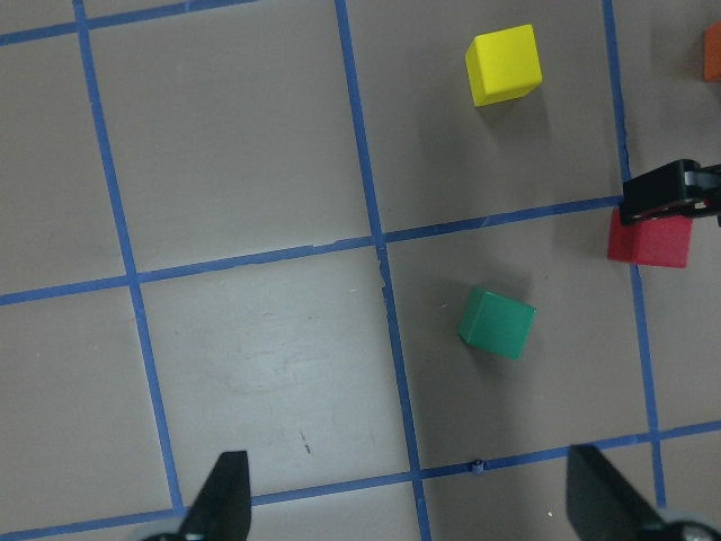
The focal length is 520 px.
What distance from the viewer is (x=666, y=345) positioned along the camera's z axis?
0.510 m

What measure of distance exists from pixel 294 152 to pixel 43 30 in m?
0.255

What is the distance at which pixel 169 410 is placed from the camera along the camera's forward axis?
0.511m

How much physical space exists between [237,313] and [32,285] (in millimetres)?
197

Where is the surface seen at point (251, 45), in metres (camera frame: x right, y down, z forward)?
(-0.103, -0.209, 0.480)

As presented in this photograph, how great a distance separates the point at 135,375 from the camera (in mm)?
507

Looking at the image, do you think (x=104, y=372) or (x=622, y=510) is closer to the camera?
(x=622, y=510)

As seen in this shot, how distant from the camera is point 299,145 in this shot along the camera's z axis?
0.489 meters

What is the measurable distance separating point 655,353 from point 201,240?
0.453 metres

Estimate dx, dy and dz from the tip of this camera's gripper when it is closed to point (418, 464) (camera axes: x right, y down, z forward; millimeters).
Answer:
(42, 133, 357)

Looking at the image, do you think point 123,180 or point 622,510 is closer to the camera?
point 622,510

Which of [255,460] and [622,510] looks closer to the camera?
[622,510]

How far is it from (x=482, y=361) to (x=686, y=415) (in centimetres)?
21.2

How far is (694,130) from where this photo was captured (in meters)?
0.492

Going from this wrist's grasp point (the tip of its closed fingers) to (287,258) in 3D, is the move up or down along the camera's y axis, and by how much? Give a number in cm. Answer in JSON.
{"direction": "up", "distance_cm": 7.1}

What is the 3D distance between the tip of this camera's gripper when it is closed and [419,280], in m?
0.347

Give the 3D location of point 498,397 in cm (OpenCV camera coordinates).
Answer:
(13.2, 12.2, 51.3)

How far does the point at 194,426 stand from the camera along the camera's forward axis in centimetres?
51.2

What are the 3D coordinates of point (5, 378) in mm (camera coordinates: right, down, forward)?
(-349, 103, 506)

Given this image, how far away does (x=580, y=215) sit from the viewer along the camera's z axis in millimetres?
498

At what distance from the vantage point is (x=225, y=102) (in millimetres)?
485

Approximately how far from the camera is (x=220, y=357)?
506mm

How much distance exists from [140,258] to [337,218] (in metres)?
0.192

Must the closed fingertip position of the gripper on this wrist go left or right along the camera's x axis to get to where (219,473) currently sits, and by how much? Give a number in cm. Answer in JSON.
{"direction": "left", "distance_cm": 4.9}

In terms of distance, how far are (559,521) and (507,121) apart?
399 millimetres
